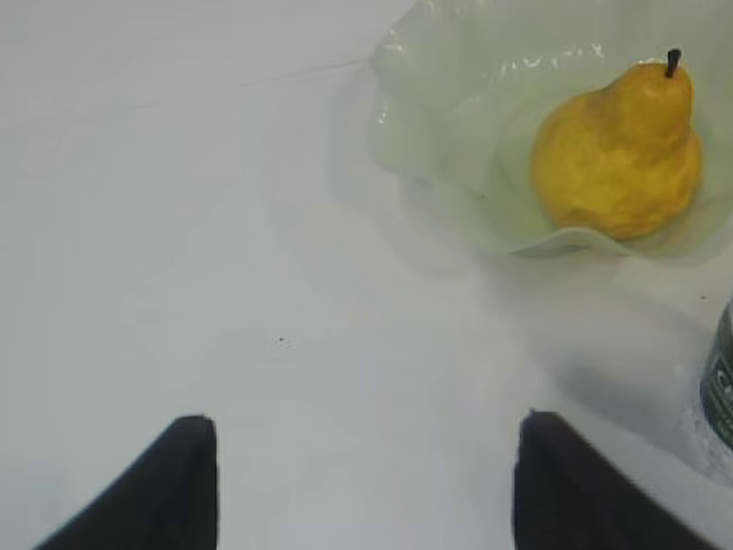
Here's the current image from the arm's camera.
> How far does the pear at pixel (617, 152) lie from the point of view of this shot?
34.8 centimetres.
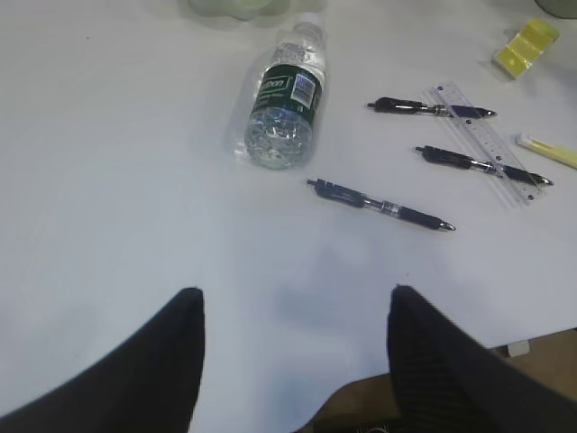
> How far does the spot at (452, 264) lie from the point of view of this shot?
40.5 centimetres.
